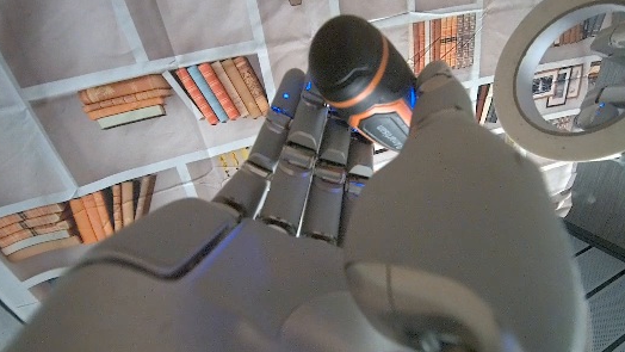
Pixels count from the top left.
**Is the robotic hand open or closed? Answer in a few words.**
Partly closed, gripping an object

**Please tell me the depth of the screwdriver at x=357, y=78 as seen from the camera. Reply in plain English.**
Somewhere near 105 mm.

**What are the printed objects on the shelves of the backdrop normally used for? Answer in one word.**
Reading

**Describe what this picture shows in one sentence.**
A grey robotic hand holds a black and orange object in front of a backdrop printed with bookshelves, with a pale ring-shaped roll at the upper right.

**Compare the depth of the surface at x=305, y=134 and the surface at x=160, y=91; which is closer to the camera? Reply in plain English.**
The surface at x=305, y=134 is nearer.

